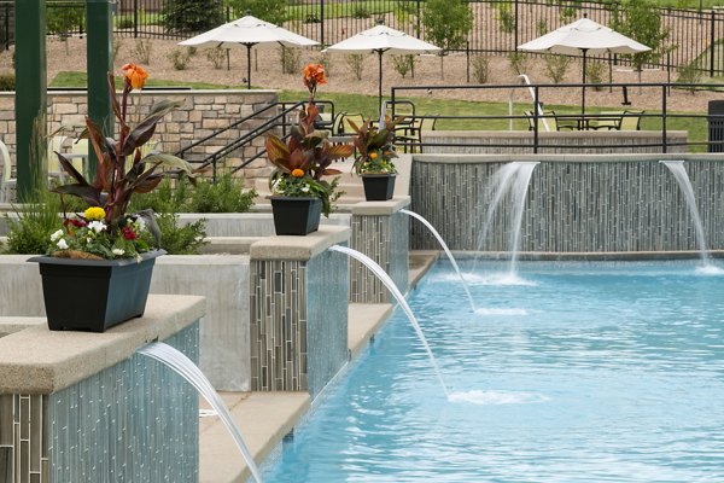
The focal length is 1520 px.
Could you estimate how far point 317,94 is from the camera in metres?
37.3

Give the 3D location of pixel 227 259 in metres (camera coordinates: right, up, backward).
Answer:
(-0.82, -0.11, -9.23)

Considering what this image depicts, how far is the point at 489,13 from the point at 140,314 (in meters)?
42.7

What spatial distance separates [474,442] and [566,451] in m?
0.57

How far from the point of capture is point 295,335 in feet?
30.8

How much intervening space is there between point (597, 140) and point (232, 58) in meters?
18.6

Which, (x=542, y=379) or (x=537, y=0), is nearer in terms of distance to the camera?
(x=542, y=379)

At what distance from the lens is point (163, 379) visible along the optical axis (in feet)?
20.4

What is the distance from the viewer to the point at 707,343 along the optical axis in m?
13.3

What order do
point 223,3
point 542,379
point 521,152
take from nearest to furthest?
point 542,379 → point 521,152 → point 223,3

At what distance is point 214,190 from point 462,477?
5.31 meters

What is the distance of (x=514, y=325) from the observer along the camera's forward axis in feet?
47.0

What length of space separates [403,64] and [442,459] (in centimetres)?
3020

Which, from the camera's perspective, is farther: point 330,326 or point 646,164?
point 646,164

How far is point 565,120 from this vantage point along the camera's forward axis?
3173 cm

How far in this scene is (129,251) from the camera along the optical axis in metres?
5.77

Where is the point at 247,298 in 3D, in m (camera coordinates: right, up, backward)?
(-0.70, -0.35, -9.27)

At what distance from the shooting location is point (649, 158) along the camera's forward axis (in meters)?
20.0

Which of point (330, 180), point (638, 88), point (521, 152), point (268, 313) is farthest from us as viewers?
point (638, 88)

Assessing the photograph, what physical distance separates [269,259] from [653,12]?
30988mm

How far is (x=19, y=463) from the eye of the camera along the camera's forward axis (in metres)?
4.86

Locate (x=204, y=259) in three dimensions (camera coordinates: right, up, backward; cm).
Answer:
(-94, -10, -908)

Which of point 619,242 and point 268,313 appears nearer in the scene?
point 268,313
